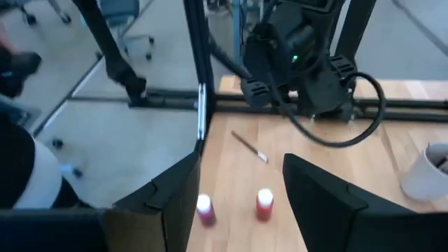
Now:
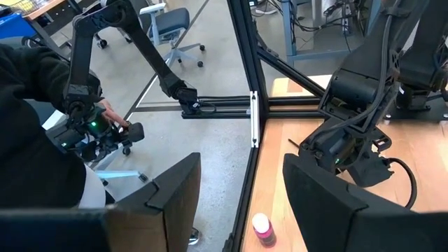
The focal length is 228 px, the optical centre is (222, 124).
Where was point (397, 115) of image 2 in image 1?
[320, 115]
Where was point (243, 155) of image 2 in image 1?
[189, 147]
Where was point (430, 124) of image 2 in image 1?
[342, 123]
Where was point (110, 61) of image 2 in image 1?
[41, 42]
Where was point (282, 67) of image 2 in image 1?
[229, 65]
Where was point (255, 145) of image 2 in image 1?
[200, 137]
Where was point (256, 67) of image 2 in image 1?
[206, 62]
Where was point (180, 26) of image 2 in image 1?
[128, 13]
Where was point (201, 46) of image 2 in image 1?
[150, 38]
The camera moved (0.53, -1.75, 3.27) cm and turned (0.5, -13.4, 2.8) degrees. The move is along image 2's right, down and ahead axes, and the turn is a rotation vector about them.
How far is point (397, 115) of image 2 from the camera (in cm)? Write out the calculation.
In image 1: (320, 115)
Lens distortion: small
With the camera's turn undone = (320, 115) rotated by (-0.5, 13.4, -2.8) degrees = (391, 109)
Shift in x = 391 - 397 = -6 px, too small to triangulate
Depth by eye ≈ 53.9 cm
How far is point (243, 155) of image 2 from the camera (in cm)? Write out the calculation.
In image 1: (189, 147)
Lens distortion: small
With the camera's turn undone = (189, 147) rotated by (-0.5, 13.4, -2.8) degrees = (244, 149)
Shift in y = 149 - 155 = -6 px, too small to triangulate
Depth by eye ≈ 164.2 cm
